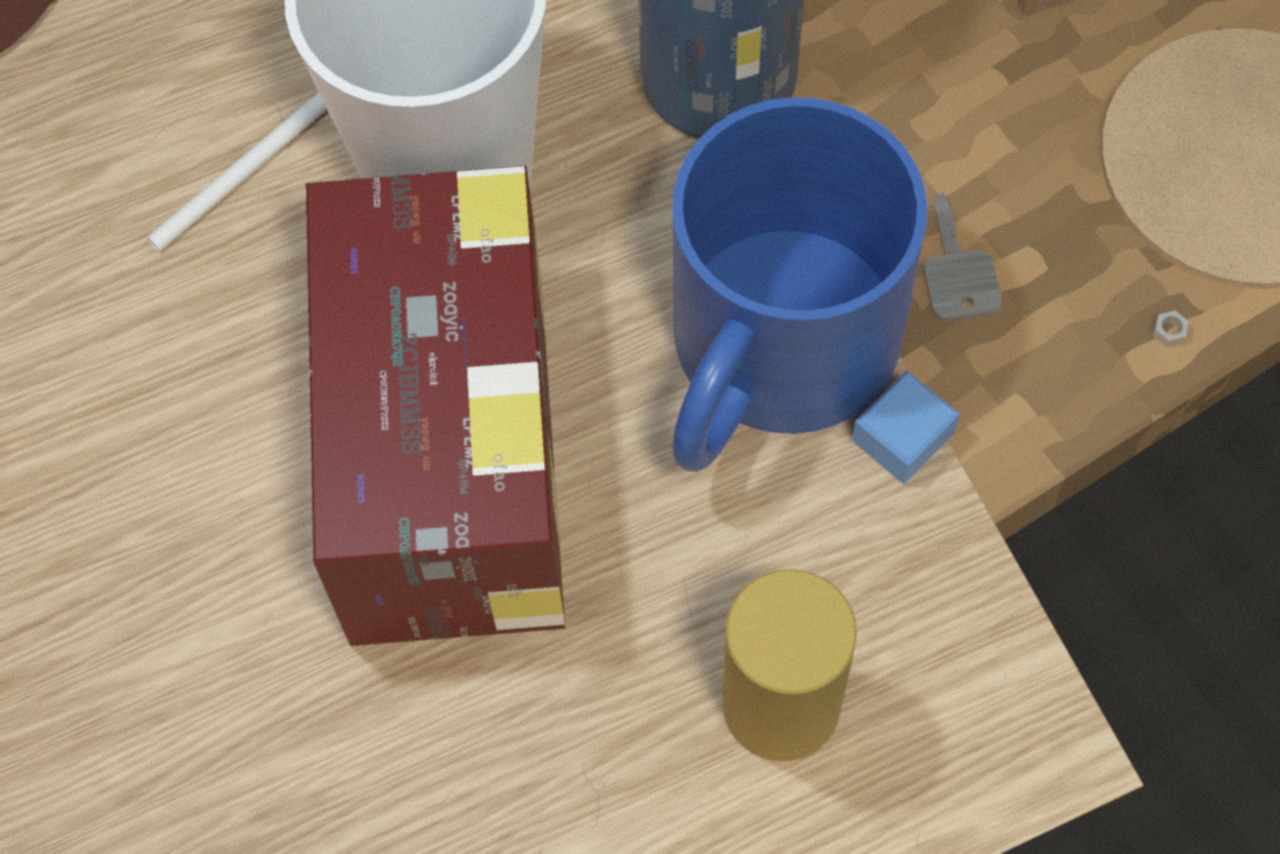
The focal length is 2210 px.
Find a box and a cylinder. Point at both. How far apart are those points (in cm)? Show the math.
Box: pixel (431, 407), depth ≈ 62.1 cm
Cylinder: pixel (787, 663), depth ≈ 59.4 cm
Offset across the image ≈ 12.0 cm
Depth offset = 62.1 - 59.4 = 2.7 cm
Straight-line distance = √(offset across the image² + depth offset²) = √(12.0² + 2.7²) = 12.3 cm
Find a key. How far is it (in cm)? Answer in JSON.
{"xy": [959, 275], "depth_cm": 71.6}
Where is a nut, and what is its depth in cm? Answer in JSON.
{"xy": [1175, 321], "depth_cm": 70.9}
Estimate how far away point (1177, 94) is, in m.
0.741
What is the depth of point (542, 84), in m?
0.751
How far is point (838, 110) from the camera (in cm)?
65.1
